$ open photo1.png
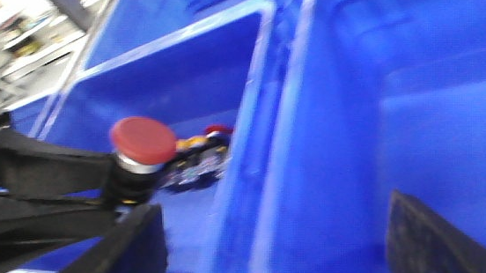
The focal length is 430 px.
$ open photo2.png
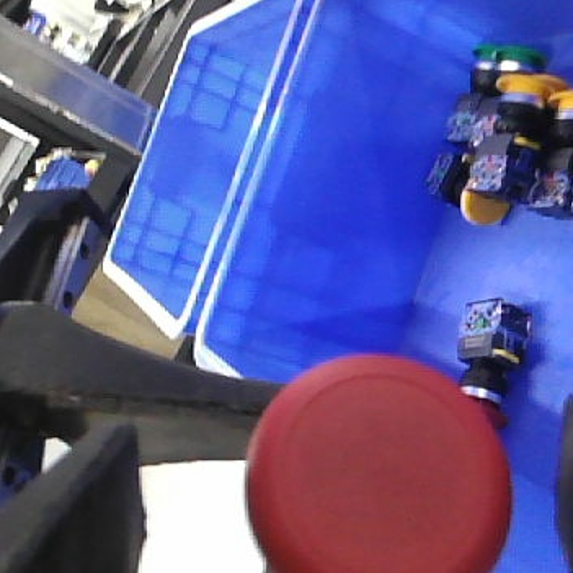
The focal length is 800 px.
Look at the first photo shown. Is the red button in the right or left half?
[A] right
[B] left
B
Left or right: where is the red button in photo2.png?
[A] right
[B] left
A
